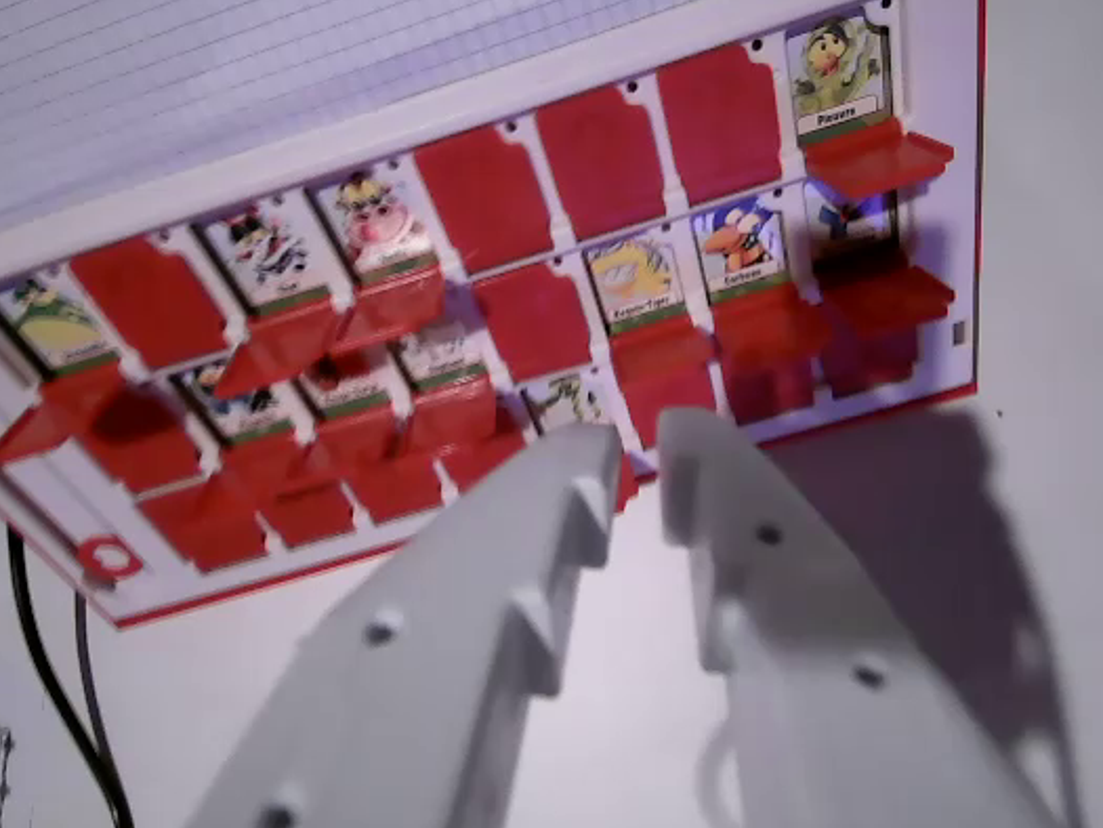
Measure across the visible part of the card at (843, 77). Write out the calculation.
Real span ≈ 2.4 cm
Edge pixels: (793, 84), (888, 72)
Span in the image = √((888 − 793)² + (84 − 72)²) = 96 px
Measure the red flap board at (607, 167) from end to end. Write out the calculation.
Real span ≈ 3.4 cm
Edge pixels: (584, 95), (626, 225)
Span in the image = √((626 − 584)² + (225 − 95)²) = 137 px
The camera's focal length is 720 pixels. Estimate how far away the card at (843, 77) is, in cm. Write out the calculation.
Depth = focal length × real span / span in the image = 720 × 2.4 / 96 = 18.0 cm
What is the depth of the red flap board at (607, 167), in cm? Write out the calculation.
Depth = focal length × real span / span in the image = 720 × 3.4 / 137 = 17.9 cm
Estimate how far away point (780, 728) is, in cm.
5.6
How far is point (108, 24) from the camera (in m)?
0.159
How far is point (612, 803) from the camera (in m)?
0.235
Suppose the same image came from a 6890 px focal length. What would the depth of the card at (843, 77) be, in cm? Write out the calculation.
Depth = focal length × real span / span in the image = 6890 × 2.4 / 96 = 172.2 cm
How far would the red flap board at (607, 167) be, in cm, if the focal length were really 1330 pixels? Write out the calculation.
Depth = focal length × real span / span in the image = 1330 × 3.4 / 137 = 33.0 cm
